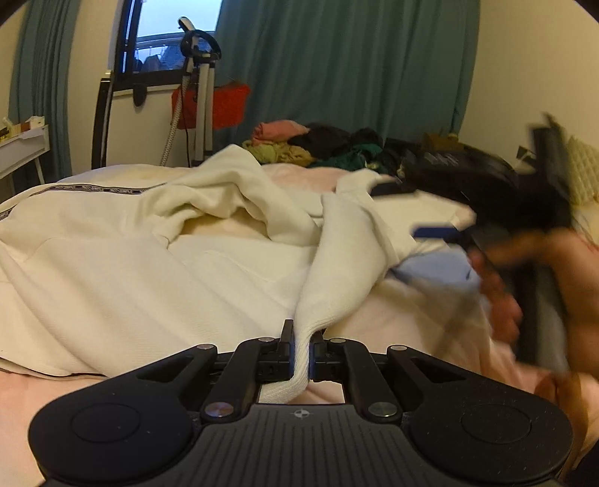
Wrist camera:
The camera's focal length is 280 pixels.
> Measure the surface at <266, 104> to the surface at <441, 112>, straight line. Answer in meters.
1.23 m
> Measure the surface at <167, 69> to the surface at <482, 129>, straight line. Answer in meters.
2.17 m
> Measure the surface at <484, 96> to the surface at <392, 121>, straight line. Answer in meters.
0.78 m
